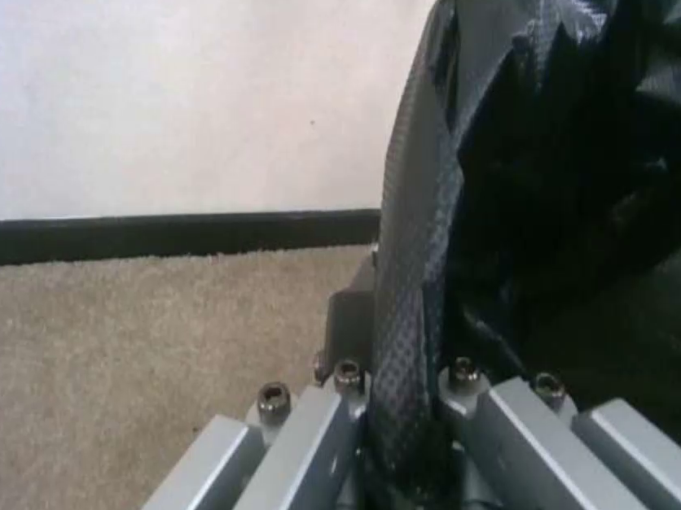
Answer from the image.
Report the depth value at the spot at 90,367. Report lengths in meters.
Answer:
0.485 m.
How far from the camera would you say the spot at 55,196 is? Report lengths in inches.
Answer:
19.8 in.
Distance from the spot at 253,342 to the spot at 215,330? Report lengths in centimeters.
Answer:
5.3 cm.
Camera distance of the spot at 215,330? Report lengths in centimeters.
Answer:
53.7 cm.
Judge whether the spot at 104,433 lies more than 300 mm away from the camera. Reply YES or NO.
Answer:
YES.
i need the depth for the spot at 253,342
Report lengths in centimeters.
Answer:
53.5 cm.
